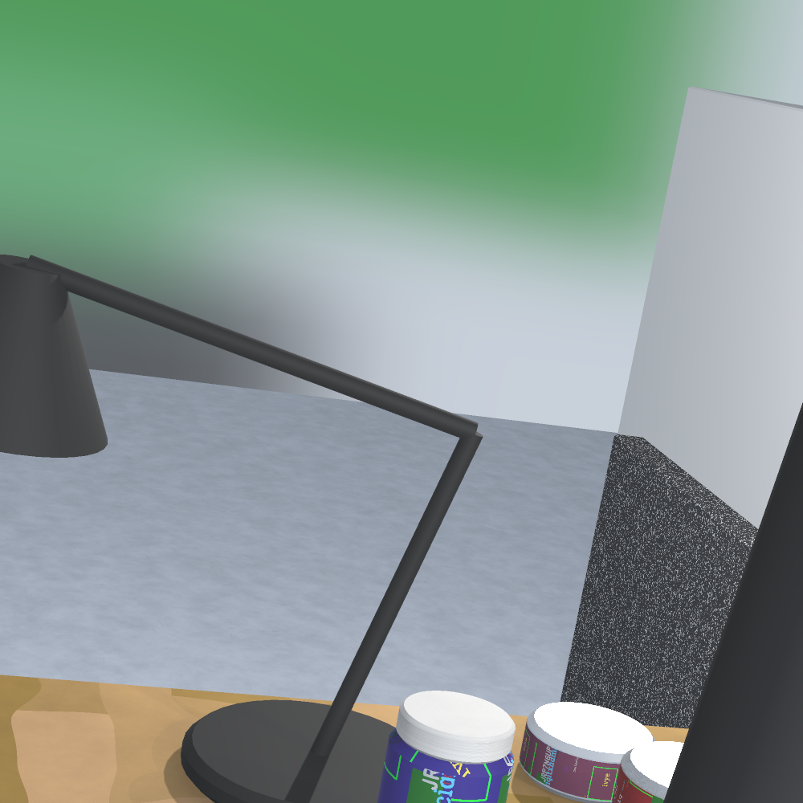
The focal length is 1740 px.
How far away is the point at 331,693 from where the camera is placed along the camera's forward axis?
3.178 m

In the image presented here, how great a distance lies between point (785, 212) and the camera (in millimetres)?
2864

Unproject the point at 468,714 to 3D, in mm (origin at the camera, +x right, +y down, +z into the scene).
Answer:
(35, 164, 910)

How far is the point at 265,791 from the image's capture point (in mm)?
982

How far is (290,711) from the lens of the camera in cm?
109.7

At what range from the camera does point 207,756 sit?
1014 millimetres

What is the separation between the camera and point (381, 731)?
1091mm

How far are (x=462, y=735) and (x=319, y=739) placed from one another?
0.180 m

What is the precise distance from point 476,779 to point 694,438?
2.290 meters

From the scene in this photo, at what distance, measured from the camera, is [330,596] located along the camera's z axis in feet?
12.130

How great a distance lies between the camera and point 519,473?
16.464 feet

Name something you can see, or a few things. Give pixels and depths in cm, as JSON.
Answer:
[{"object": "jar", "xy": [448, 751], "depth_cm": 88.1}]

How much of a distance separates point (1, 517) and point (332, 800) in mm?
2970

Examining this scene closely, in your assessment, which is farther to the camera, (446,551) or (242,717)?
(446,551)

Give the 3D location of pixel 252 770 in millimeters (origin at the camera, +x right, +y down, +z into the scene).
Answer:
(-86, 213, 1005)

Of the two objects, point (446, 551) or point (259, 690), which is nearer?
point (259, 690)

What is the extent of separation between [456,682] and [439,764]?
8.129 feet
